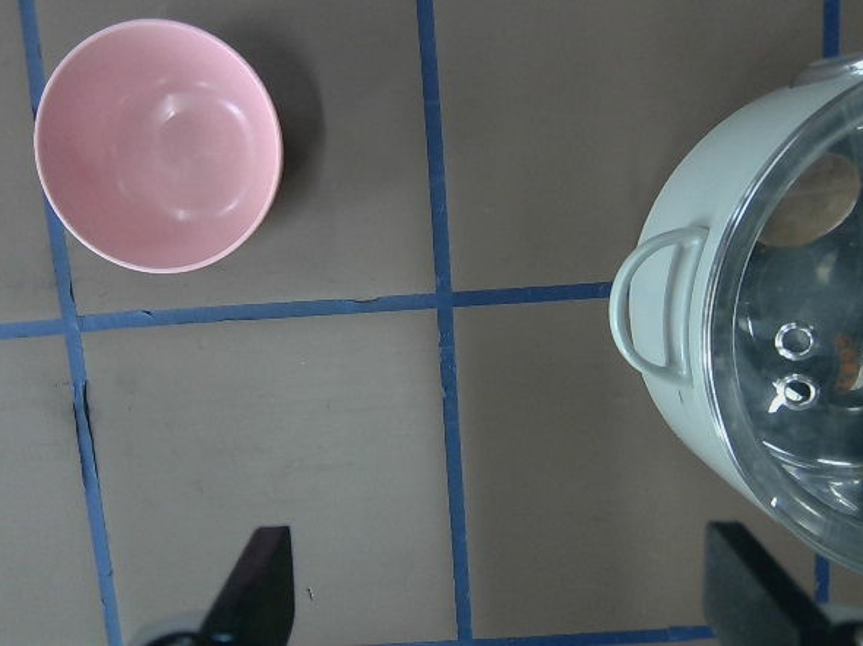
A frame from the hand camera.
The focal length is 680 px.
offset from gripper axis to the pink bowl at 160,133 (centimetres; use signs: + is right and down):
[-18.3, -13.0]
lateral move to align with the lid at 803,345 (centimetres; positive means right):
19.4
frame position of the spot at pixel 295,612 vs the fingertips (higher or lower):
lower
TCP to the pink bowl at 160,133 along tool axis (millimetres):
264
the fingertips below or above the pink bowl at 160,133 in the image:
below
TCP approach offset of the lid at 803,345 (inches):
8.9
